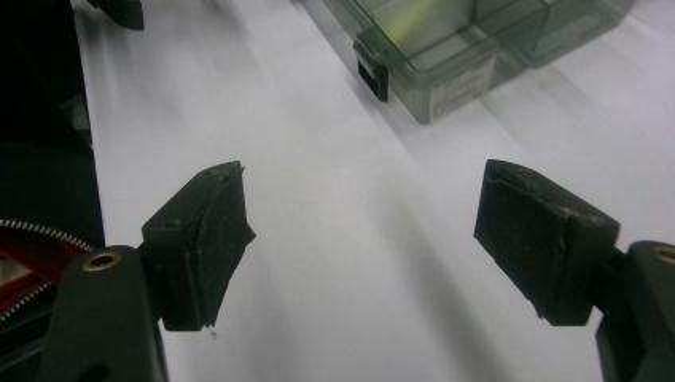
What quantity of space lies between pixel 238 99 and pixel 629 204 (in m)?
0.213

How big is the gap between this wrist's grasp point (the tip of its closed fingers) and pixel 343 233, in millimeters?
56

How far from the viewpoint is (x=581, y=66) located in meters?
0.180

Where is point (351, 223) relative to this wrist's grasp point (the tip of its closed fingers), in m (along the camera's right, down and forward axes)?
(-0.002, 0.009, 0.055)

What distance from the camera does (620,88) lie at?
17.0cm

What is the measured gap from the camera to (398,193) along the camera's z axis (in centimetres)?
16.9

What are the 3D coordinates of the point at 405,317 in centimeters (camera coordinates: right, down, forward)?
(2.8, 5.3, 14.4)

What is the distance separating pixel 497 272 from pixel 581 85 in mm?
110

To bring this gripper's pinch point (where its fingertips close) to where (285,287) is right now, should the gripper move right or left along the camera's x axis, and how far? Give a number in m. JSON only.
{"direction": "left", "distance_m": 0.033}

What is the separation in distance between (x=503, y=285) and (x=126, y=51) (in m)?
0.309

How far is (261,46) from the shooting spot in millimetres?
241

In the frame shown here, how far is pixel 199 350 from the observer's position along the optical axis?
0.156 meters

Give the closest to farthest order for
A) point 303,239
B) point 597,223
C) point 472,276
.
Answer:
1. point 597,223
2. point 472,276
3. point 303,239

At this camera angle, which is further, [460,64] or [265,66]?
[265,66]

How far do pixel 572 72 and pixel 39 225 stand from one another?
289 mm

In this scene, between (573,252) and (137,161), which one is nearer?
(573,252)

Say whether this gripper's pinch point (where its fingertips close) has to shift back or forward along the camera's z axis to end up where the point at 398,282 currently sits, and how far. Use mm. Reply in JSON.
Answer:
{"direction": "forward", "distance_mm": 38}

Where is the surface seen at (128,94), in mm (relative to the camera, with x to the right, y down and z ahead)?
(-152, -70, 250)

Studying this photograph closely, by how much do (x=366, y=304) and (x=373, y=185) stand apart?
0.058 m

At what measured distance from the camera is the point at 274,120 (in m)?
0.208

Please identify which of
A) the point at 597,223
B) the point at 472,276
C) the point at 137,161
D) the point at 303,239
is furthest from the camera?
the point at 137,161

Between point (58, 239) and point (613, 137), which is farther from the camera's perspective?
point (58, 239)

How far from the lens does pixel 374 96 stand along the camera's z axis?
19.9 cm

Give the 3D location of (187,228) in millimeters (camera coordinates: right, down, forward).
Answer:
(-30, 8, 69)

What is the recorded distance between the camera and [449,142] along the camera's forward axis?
17.5 cm

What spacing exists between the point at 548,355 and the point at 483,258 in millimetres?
41

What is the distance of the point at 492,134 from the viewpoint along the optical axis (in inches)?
6.79
